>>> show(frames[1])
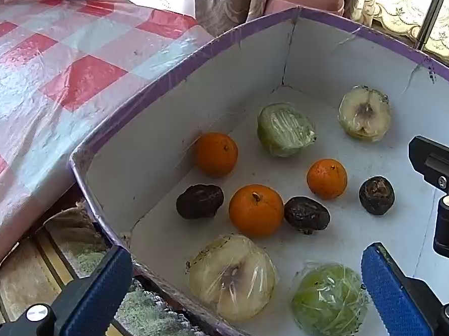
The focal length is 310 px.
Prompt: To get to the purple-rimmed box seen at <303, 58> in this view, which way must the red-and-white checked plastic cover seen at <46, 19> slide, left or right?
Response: Right

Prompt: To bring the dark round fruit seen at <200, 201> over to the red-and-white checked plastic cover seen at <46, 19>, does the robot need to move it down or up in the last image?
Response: Up

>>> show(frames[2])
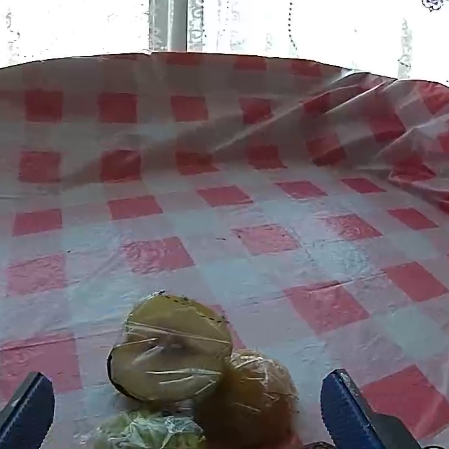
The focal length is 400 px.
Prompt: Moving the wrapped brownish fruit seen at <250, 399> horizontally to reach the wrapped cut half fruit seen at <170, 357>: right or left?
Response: Left

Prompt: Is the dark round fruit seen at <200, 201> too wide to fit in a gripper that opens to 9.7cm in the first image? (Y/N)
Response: N

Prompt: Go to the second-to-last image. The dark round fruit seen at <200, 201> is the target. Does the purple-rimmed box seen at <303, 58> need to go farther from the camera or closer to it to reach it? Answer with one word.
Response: Closer

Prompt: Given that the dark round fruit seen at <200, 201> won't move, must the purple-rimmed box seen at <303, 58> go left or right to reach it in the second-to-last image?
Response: Left

